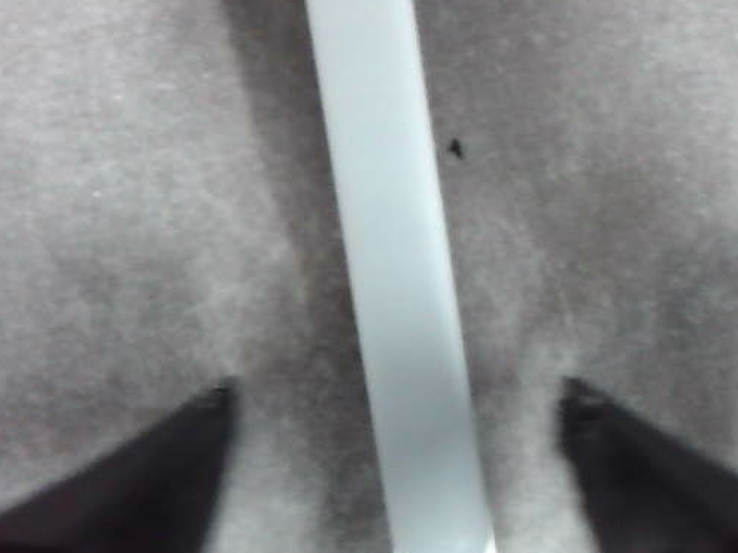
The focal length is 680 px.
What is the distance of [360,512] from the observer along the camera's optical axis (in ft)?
0.453

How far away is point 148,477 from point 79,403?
55mm

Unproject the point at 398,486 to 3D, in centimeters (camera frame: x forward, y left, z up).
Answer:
(12.1, -0.5, -3.8)

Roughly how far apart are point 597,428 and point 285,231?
0.073m

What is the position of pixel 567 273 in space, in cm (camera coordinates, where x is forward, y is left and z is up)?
(14.0, -4.2, 0.1)

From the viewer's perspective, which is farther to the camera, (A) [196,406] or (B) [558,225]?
(B) [558,225]

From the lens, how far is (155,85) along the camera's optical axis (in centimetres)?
14.7

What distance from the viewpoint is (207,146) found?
14.6 centimetres

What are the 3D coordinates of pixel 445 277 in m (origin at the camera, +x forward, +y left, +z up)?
(0.118, -0.013, 0.000)

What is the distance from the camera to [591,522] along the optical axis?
115 millimetres

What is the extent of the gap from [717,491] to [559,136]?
0.266 ft

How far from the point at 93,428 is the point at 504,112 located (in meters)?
0.108

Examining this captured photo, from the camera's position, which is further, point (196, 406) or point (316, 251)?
point (316, 251)

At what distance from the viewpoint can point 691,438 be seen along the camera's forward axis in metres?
0.137

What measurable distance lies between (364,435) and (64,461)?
0.199 feet

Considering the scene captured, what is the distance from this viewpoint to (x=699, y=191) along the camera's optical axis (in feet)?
0.466

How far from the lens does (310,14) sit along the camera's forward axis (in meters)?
0.117

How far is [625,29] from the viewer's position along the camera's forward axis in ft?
0.477

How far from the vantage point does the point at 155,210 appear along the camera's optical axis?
0.476ft

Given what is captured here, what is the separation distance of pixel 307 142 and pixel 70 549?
9.2 cm
